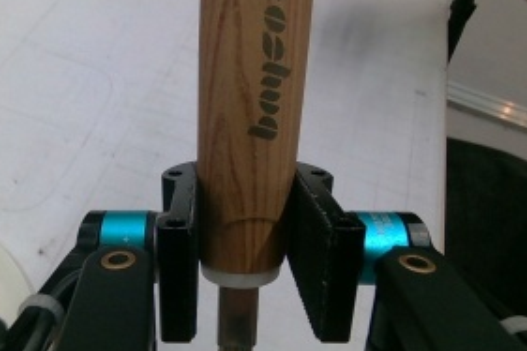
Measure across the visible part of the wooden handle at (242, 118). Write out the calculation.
Physical size ≈ 2.0 cm
Edges: (200, 116), (299, 121)
Apparent size = sqrt((299 - 200)^2 + (121 - 116)^2) = 99 px
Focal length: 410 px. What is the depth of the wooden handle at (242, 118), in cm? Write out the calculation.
Depth = focal length * physical size / apparent size = 410 * 2.0 / 99 = 8.3 cm
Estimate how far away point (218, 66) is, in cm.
8.1
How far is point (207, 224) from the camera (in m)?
0.09
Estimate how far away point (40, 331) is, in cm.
6.0
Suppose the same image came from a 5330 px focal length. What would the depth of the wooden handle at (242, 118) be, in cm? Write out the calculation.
Depth = focal length * physical size / apparent size = 5330 * 2.0 / 99 = 107.7 cm
